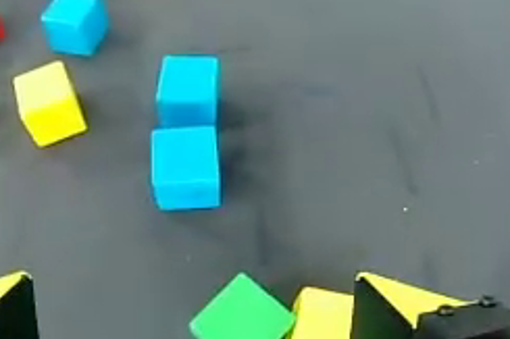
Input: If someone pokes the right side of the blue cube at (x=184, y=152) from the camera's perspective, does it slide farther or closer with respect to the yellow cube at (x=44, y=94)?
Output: Closer.
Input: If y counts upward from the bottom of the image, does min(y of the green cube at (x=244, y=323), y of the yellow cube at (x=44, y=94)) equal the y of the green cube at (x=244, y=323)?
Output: Yes.
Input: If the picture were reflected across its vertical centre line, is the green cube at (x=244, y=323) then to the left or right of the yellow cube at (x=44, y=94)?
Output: Left.
